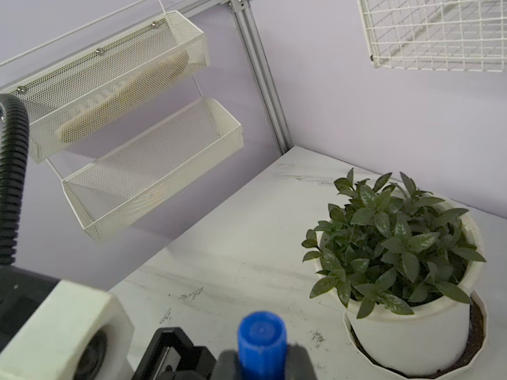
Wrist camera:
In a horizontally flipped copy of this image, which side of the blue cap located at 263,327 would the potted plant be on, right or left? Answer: left
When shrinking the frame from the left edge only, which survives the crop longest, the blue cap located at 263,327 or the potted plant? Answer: the potted plant
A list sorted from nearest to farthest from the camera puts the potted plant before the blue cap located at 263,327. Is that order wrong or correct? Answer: wrong
